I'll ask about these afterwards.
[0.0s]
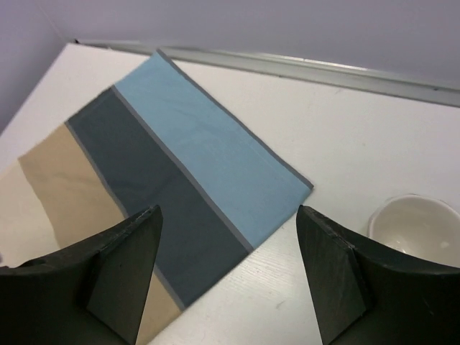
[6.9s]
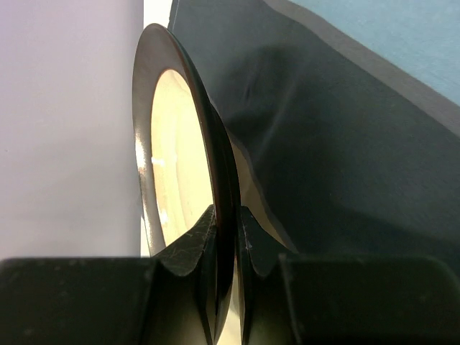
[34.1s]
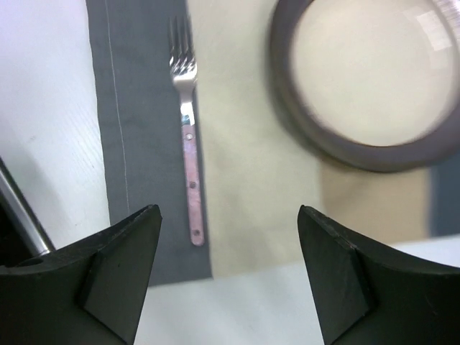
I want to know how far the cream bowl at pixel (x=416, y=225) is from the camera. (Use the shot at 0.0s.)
About 249 millimeters.
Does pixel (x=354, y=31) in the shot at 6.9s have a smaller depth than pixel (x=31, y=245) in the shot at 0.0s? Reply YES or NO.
YES.
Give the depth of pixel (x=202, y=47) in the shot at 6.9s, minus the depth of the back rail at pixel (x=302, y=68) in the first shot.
-181 millimeters.
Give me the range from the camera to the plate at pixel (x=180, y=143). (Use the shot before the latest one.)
About 226 millimeters.
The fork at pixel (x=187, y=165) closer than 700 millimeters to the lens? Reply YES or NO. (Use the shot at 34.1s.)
YES.
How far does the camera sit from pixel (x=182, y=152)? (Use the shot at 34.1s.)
About 290 millimeters.
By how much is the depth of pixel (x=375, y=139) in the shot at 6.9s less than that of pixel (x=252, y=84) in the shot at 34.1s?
158 millimeters.
